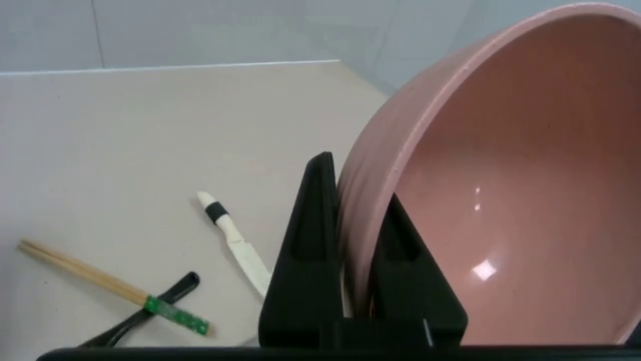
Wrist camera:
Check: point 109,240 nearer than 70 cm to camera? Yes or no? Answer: yes
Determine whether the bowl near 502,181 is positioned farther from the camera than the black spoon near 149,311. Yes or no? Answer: no
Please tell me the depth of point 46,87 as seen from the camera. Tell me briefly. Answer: Measured from the camera, point 46,87 is 57.2 cm away.
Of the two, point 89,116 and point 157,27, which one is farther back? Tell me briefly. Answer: Of the pair point 89,116 and point 157,27, the one farther out is point 157,27.
